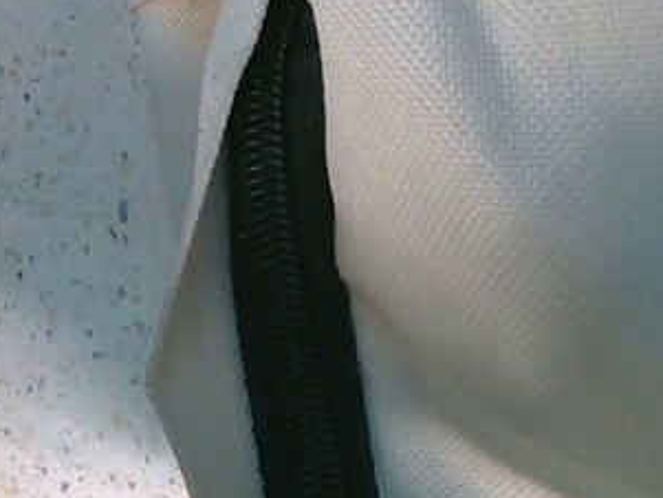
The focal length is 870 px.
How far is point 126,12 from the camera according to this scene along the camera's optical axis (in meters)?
0.203

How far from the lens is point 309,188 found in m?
0.175

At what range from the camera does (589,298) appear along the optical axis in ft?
0.481

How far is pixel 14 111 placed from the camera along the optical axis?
8.87 inches

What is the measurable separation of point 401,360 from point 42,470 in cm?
11.7

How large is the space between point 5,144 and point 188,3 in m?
0.068

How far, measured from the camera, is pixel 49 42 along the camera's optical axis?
21.7 centimetres

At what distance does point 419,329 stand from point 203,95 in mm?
68

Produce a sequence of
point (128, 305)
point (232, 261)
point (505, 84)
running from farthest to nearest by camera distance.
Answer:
point (128, 305)
point (232, 261)
point (505, 84)

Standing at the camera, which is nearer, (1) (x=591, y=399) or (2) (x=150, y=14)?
(1) (x=591, y=399)

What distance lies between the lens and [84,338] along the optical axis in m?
0.219

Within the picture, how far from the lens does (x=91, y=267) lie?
21.6cm

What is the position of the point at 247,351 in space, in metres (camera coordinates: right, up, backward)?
(-0.017, -0.021, -0.173)

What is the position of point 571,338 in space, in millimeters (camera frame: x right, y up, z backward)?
(42, -16, -150)

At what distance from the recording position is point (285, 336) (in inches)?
6.74

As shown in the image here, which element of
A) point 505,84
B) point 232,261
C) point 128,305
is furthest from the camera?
point 128,305

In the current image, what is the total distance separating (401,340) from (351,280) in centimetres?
1.6

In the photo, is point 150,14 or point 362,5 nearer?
point 362,5

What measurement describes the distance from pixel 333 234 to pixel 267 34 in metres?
0.043

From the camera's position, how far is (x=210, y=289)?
0.574ft

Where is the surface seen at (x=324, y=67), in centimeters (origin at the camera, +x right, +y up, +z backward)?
(-0.1, 3.4, -16.9)

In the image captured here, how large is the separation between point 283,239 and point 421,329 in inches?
1.31
